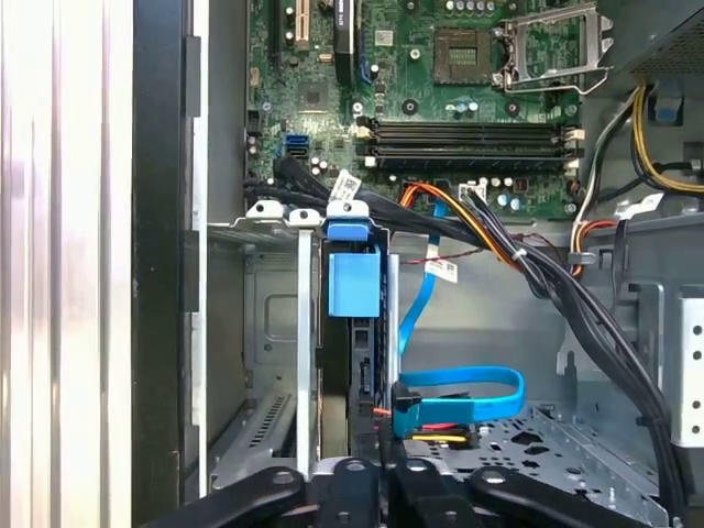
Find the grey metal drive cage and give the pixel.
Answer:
[275,330]

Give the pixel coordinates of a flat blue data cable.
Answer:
[468,411]

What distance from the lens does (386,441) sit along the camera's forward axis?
153 millimetres

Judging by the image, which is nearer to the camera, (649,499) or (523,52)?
(649,499)

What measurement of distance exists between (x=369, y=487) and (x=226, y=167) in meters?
0.209

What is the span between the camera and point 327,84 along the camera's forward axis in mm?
320

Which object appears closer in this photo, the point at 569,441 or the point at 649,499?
the point at 649,499

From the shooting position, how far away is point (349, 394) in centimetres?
18.5

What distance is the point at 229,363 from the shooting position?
28.6 cm

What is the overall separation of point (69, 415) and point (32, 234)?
146mm

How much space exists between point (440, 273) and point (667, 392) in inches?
5.35

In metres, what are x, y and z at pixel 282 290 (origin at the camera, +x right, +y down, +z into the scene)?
(-0.052, 0.016, 0.336)

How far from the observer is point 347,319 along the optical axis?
184 mm

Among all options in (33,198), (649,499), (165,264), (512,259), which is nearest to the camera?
(165,264)

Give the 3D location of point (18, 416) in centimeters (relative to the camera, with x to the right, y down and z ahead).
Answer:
(-26.3, 11.5, 34.1)

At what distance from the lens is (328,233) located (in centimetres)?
17.7

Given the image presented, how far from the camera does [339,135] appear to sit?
0.319 meters

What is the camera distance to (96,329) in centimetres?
34.1

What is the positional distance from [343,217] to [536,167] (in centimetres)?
19.7
